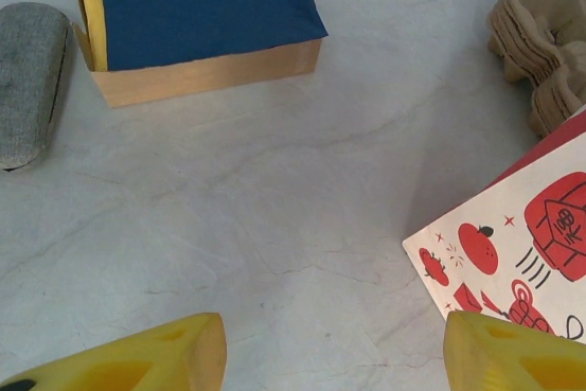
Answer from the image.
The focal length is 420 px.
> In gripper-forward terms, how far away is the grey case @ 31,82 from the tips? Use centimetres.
27.8 cm.
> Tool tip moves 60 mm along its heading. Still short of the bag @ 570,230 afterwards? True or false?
True.
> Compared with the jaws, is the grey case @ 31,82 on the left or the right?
Left.
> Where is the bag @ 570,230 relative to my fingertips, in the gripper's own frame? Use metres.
Right 0.118 m, then down 0.041 m, then forward 0.103 m.
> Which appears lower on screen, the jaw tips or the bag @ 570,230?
The jaw tips.
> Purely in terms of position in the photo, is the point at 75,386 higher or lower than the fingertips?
Lower.
